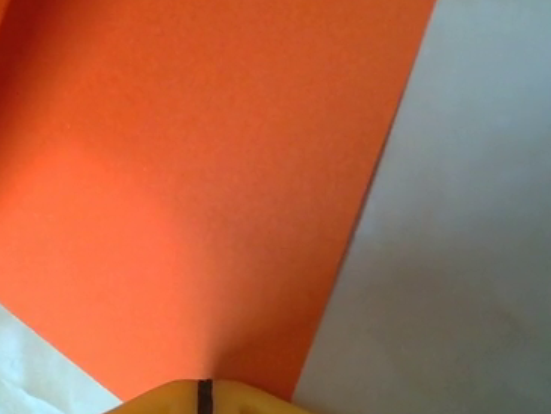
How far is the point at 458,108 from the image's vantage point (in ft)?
0.219

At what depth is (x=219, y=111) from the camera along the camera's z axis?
8.2 centimetres

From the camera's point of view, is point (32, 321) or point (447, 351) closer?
point (447, 351)

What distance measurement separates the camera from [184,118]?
0.085 m

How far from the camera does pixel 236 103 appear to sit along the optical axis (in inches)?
3.15

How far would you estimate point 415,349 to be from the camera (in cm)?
7.6

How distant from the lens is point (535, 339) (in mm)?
69

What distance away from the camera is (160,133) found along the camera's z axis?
87 millimetres

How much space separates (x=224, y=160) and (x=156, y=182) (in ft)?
0.044

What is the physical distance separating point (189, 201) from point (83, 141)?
23mm

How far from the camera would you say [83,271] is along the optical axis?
104mm

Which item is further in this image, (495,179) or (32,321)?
(32,321)

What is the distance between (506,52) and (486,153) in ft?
0.035

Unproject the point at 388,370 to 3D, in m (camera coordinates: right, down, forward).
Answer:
(0.014, 0.021, 0.079)

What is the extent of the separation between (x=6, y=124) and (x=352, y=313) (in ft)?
0.231

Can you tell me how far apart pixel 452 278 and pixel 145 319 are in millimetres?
51

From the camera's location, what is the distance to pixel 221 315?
9.0cm

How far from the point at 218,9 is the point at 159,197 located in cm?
3.0

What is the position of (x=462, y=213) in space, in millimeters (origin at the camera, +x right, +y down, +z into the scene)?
(21, 1, 69)

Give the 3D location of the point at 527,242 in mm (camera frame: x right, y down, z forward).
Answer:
(27, 4, 67)

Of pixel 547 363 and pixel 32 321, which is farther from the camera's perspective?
pixel 32 321
